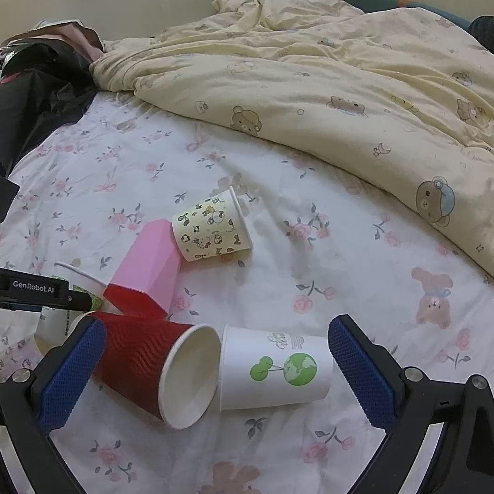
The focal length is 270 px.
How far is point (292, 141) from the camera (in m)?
0.340
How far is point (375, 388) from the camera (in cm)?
6.8
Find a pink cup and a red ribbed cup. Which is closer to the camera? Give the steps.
Pink cup: pixel (140, 288), depth ≈ 22.2 cm
Red ribbed cup: pixel (138, 348), depth ≈ 17.4 cm
Depths: 17.4 < 22.2
Closer: red ribbed cup
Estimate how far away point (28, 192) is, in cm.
43.9
